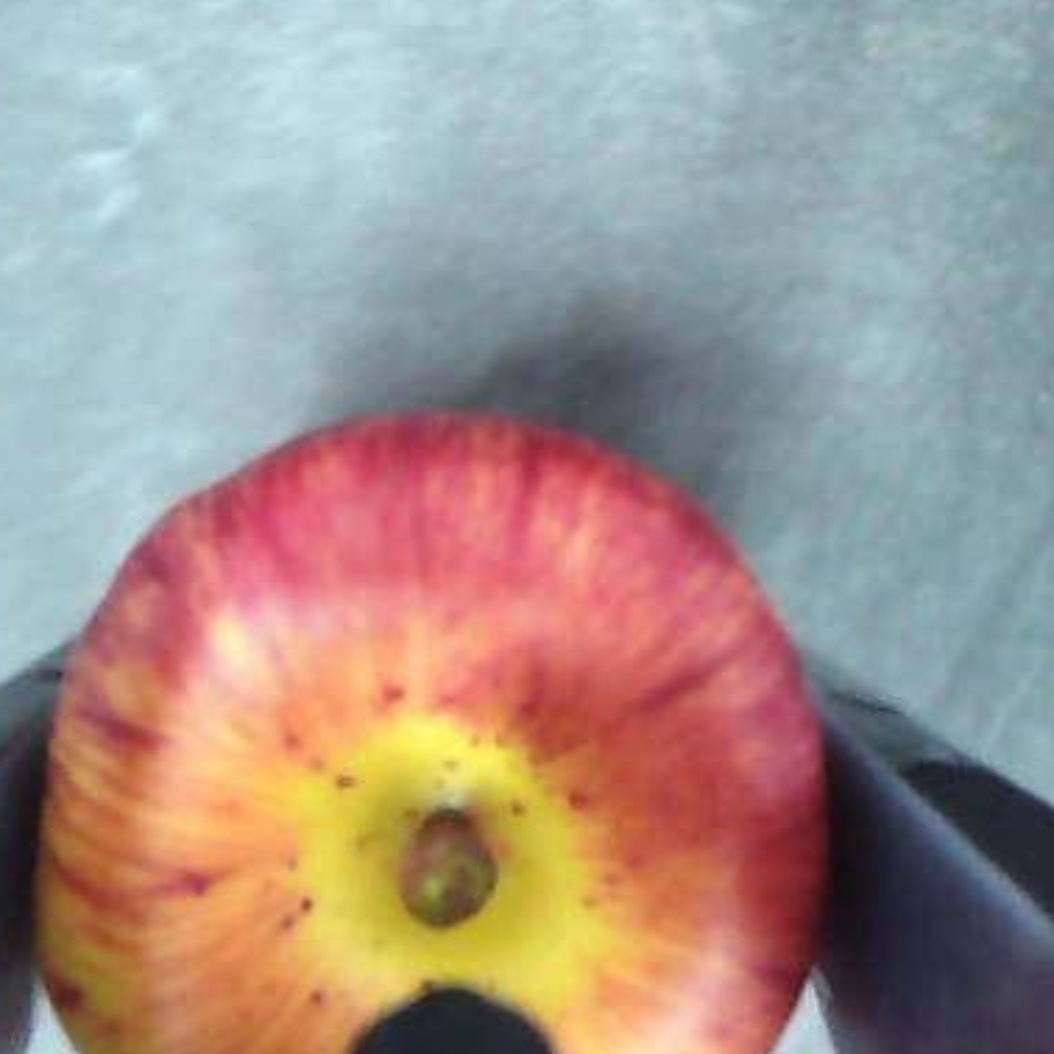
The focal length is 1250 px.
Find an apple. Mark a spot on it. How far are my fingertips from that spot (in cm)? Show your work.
Where the fingertips would meet: pixel (431, 665), depth ≈ 13.4 cm
Apple: pixel (439, 704), depth ≈ 9.5 cm
Ahead = object depth - fingertip depth = 9.5 - 13.4 = -3.9 cm
Right of the fingertips ≈ 0.1 cm
Down from the fingertips ≈ -0.5 cm
Straight-line distance = √(ahead² + right² + down²) = √((-3.9)² + 0.1² + (-0.5)²) = 3.9 cm
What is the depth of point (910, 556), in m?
0.161
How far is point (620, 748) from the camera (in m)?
0.094
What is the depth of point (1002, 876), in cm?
8.6
